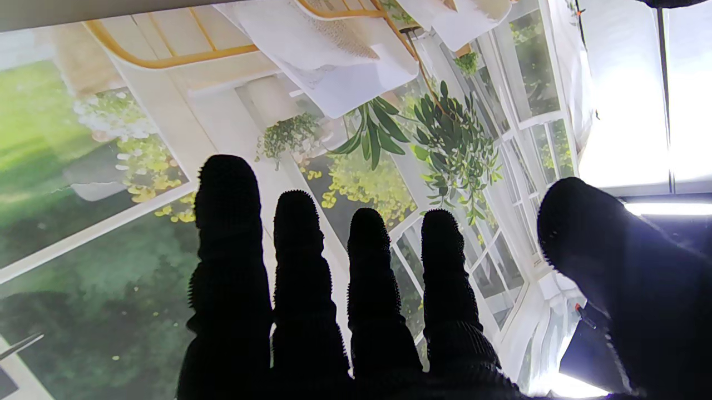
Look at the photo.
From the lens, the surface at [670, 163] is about 269.9 centimetres away.
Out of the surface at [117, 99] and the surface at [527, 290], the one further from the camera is the surface at [527, 290].
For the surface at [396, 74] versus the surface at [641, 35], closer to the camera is the surface at [396, 74].
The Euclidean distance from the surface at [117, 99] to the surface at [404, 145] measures 44.1 centimetres.
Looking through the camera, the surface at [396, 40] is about 65.9 centimetres away.
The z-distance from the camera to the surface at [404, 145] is 59.5 centimetres.
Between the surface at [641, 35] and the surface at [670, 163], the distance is 116.9 centimetres.
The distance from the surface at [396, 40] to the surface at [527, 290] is 69.2 centimetres.
